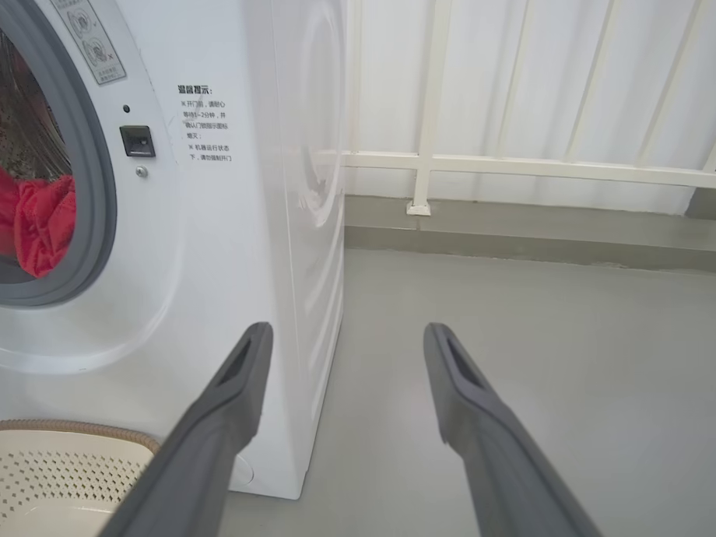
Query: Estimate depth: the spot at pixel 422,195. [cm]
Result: Close to 108.5 cm.
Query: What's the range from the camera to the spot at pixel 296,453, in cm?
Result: The spot at pixel 296,453 sits about 40.0 cm away.
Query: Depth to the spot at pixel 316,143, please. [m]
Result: About 0.392 m from the camera.
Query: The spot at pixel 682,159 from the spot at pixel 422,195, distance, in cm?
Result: About 68.7 cm.
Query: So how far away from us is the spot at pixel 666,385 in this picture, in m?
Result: 0.625 m from the camera.
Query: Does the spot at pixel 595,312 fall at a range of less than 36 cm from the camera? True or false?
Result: false
